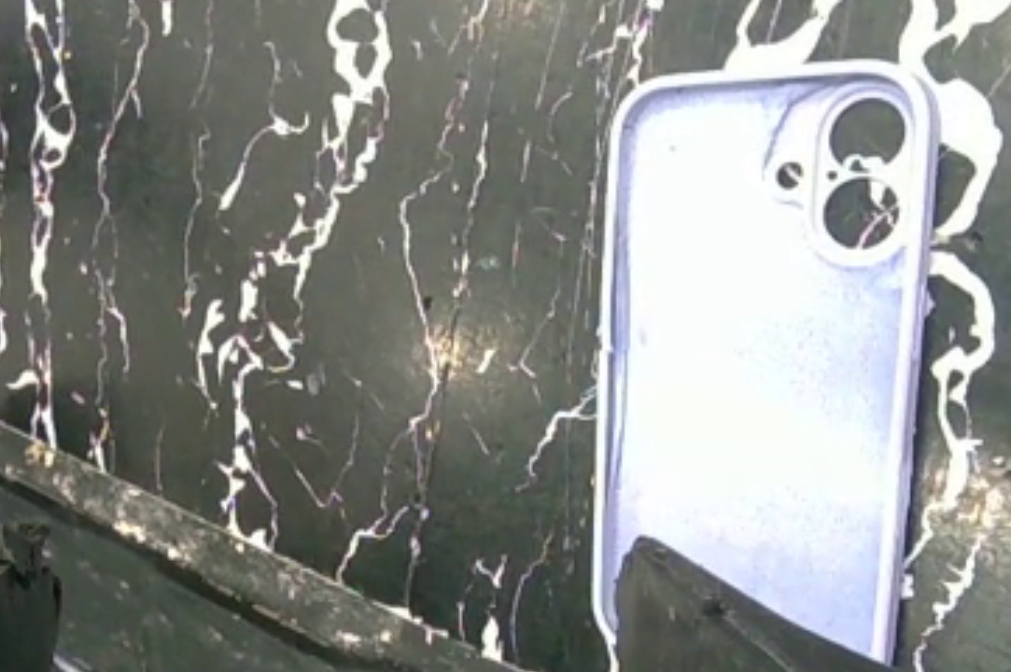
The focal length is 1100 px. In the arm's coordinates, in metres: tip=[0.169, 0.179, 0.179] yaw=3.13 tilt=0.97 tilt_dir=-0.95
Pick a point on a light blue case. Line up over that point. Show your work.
Light blue case: pixel (763, 343)
Spot straight below the gripper: (769, 426)
Error right in the picture ~ -0.002 m
Error up in the picture ~ 0.020 m
Picture right, in the arm's axes = (cos(yaw), sin(yaw)) = (cos(3.13), sin(3.13)) = (-1.000, 0.012)
Picture up, in the arm's axes = (-sin(yaw), cos(yaw)) = (-0.012, -1.000)
Move = error right * picture right + error up * picture up = -0.002 * (-1.000, 0.012) + 0.020 * (-0.012, -1.000) = (0.002, -0.020) m
Target = tip + move = (0.169, 0.179) + (0.002, -0.020) = (0.171, 0.159) m
Length of the move = sqrt(0.002**2 + (-0.020)**2) = 0.02010 m
Lined up before moving (within 0.02 m)? 0.02010 >= 0.02, so no
